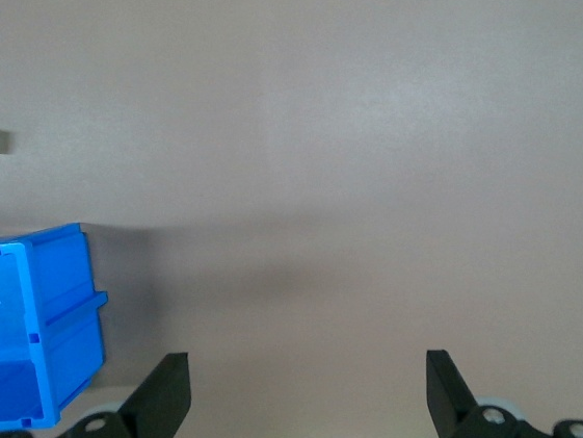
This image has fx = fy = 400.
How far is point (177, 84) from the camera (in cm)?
60.4
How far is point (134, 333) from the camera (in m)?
0.673
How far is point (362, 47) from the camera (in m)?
0.592
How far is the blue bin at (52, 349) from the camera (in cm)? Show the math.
Actual span: about 26.7 cm
Edge pixels: (53, 229), (53, 424)
Apparent span = 424 - 229 = 195 px
Distance = focal length * actual span / apparent span = 400 * 26.7 / 195 = 54.8 cm
